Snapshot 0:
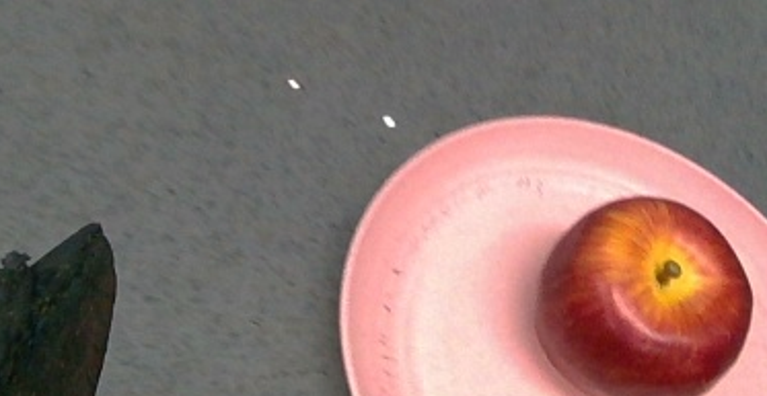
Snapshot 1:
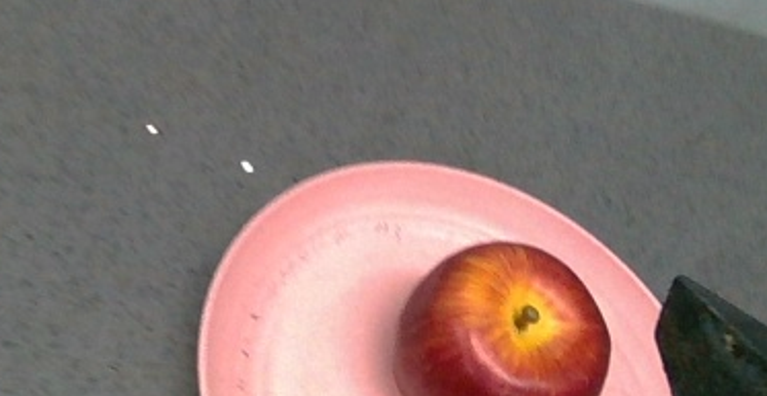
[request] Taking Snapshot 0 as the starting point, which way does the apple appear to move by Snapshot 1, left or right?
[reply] Left
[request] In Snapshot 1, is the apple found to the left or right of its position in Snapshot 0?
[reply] Left
